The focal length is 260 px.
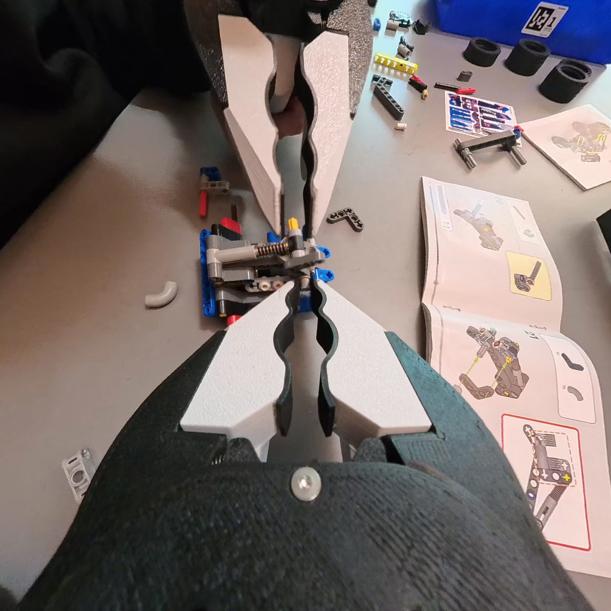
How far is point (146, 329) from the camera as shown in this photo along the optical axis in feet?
0.517

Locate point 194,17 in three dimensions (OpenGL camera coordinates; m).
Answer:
(-0.051, 0.133, -0.118)

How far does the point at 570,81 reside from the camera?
306mm

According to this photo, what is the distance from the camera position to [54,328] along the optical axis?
15.2 cm

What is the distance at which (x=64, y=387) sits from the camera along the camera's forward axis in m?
0.140

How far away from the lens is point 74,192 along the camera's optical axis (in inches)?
7.59

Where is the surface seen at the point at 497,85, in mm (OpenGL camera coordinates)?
(245, 281, -327)

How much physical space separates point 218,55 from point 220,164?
105 millimetres

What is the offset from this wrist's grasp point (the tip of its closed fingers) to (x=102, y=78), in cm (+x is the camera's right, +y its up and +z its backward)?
(-18.1, 18.8, -7.6)

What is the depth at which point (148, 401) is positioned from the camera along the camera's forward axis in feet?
0.226

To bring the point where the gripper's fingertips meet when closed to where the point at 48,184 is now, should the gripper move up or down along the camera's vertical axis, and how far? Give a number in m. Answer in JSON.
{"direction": "up", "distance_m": 0.077}

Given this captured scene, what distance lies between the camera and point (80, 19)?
0.214 meters

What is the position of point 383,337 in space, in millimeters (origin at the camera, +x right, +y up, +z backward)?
(28, -11, -92)

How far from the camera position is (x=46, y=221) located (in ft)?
0.591

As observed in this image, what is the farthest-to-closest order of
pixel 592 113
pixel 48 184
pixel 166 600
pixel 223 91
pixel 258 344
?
pixel 592 113
pixel 48 184
pixel 223 91
pixel 258 344
pixel 166 600

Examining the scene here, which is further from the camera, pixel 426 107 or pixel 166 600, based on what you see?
pixel 426 107

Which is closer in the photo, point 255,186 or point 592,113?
point 255,186

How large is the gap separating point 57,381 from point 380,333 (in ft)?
0.568

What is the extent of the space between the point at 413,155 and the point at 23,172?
31.8 cm

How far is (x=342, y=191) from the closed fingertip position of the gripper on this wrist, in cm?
11.5

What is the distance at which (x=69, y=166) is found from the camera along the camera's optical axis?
205 millimetres

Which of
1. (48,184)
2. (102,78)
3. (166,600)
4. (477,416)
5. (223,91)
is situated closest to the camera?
(166,600)

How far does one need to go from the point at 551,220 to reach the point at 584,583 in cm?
25.8

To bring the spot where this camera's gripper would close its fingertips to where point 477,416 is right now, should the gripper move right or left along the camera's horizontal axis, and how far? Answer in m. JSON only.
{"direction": "right", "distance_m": 0.045}

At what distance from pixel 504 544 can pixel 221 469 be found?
51 millimetres

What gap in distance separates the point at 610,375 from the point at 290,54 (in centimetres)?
29.5
